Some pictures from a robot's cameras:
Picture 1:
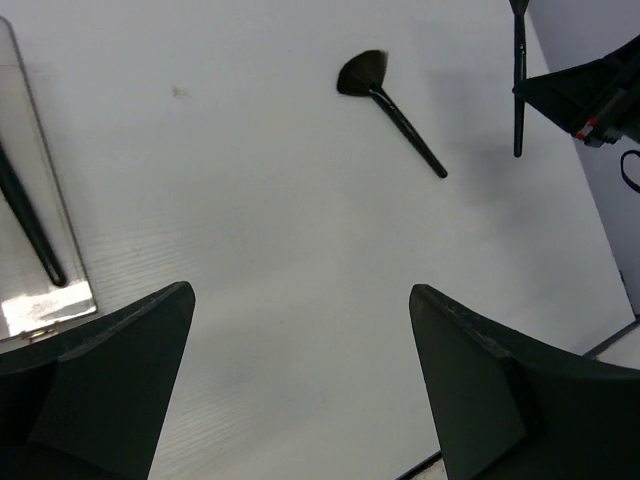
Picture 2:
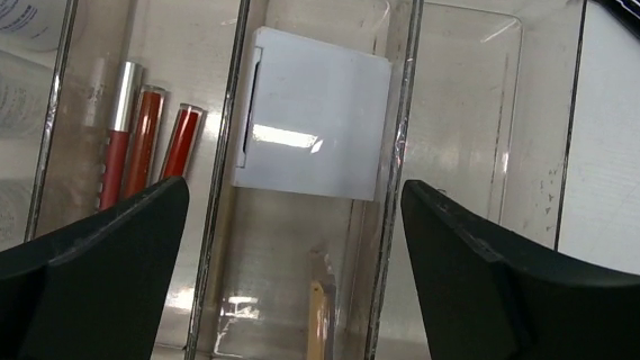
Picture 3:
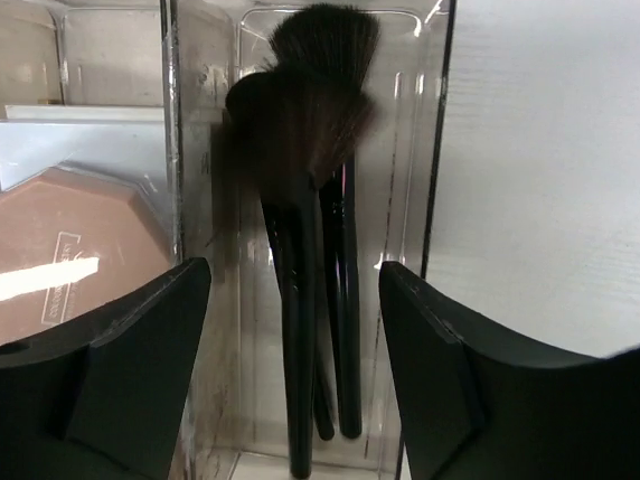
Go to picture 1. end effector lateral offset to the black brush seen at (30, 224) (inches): left by 8.6
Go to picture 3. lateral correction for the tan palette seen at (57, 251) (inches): left by 2.8
